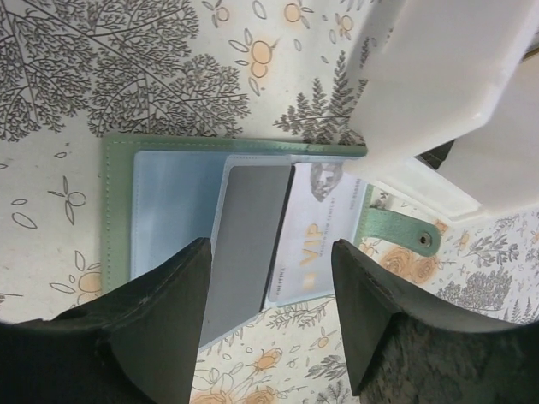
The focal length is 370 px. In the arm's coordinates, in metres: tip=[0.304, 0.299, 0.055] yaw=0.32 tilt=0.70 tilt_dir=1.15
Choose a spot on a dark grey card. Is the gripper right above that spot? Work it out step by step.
Dark grey card: pixel (257, 183)
Going straight down, the gripper lands at: (229, 212)
Gap right in the image ≈ 0.016 m
Gap up in the image ≈ 0.011 m
Image right, in the arm's axes = (cos(yaw), sin(yaw)) = (cos(0.32), sin(0.32)) = (0.949, 0.315)
Image up, in the arm's axes = (-sin(yaw), cos(yaw)) = (-0.315, 0.949)
Move = gap right * image right + gap up * image up = 0.016 * (0.949, 0.315) + 0.011 * (-0.315, 0.949) = (0.012, 0.015) m
Target = tip + move = (0.304, 0.299) + (0.012, 0.015) = (0.316, 0.314) m
Length of the move = sqrt(0.012^2 + 0.015^2) = 0.019 m
Lined up (within 0.02 m)? 0.019 < 0.02, so yes
